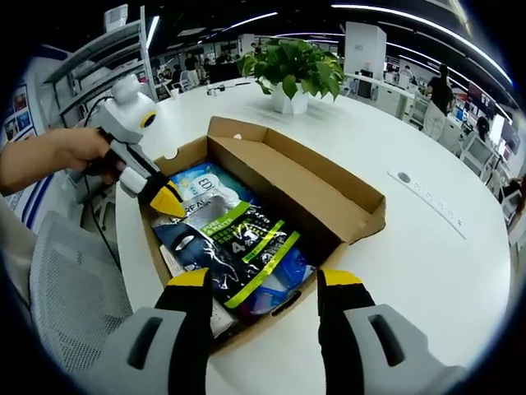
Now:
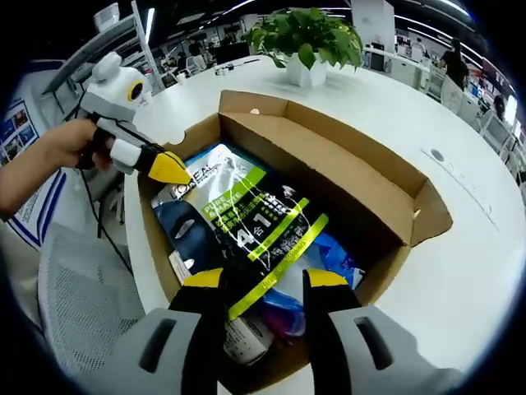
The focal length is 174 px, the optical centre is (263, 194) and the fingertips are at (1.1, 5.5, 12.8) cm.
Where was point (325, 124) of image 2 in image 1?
[298, 151]
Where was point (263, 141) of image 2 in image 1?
[243, 165]
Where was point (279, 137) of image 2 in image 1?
[256, 161]
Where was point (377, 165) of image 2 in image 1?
[340, 188]
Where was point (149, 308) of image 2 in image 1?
[137, 307]
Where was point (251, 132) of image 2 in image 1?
[233, 156]
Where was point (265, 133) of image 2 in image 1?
[244, 158]
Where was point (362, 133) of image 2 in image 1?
[330, 160]
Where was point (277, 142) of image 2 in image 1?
[254, 167]
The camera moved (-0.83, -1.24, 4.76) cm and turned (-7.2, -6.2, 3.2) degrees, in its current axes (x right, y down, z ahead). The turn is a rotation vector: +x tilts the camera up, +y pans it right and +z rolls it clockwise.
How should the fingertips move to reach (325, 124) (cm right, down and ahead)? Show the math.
In image 1: (298, 151)
Lens distortion: small
With the camera's turn undone = (298, 151) rotated by (7.2, 6.2, -3.2) degrees = (317, 123)
Disparity in x = 317 - 325 = -8 px, too small to triangulate
Depth by eye ~ 26.9 cm
Right of the camera ~ 10.7 cm
Down from the camera ~ -12.0 cm
From the fingertips = (right, down, depth) - fingertips = (10.7, -12.0, 26.9) - (1.1, 5.5, 12.8) = (9.6, -17.5, 14.1) cm
If I closed now, would that point be between the fingertips? no
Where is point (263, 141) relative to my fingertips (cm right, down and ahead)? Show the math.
In image 1: (243, 165)
Lens distortion: small
With the camera's turn undone = (243, 165) rotated by (7.2, 6.2, -3.2) degrees = (259, 143)
Disparity in x = 259 - 263 = -4 px, too small to triangulate
Depth by eye ~ 18.6 cm
Right of the camera ~ -0.1 cm
Down from the camera ~ -5.8 cm
From the fingertips = (right, down, depth) - fingertips = (-0.1, -5.8, 18.6) - (1.1, 5.5, 12.8) = (-1.2, -11.3, 5.8) cm
If I closed now, would that point be between the fingertips? no
